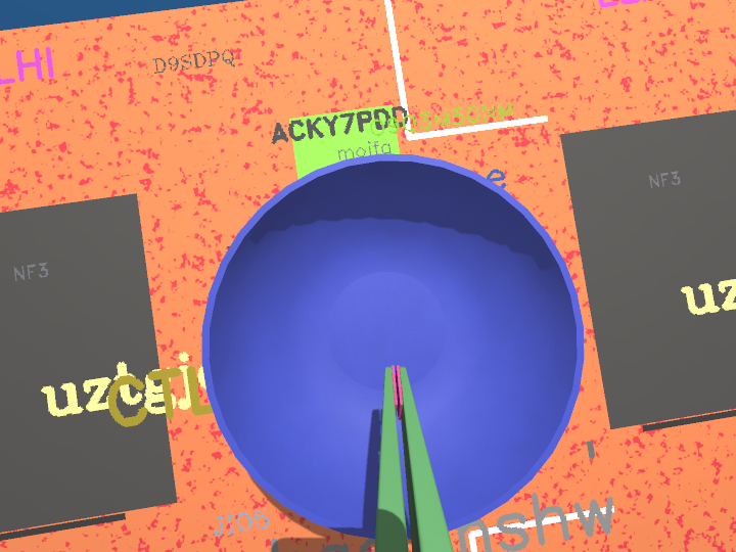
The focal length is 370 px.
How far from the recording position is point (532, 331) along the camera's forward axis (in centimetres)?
17.2

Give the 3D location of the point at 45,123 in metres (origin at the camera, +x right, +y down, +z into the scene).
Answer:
(-0.173, -0.082, 0.196)

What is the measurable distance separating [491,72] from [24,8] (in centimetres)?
72.8

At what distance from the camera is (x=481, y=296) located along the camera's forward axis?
188mm

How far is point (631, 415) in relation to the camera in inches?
7.84

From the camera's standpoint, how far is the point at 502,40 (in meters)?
0.205

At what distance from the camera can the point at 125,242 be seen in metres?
0.195

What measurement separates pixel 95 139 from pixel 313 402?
18.2 centimetres

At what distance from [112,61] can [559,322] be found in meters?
0.263

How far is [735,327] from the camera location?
0.665ft

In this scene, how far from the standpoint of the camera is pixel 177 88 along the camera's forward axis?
0.199 metres

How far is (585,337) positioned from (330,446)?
14.7 cm

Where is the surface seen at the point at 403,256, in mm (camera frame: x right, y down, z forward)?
(19, -11, 194)

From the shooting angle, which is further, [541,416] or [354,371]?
[354,371]

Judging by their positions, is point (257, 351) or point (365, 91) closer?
point (257, 351)

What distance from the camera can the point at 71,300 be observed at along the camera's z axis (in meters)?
0.193

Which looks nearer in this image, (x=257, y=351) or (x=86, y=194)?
(x=257, y=351)

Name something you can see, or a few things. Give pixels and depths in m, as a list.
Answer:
- bowl (376, 304): 0.194 m
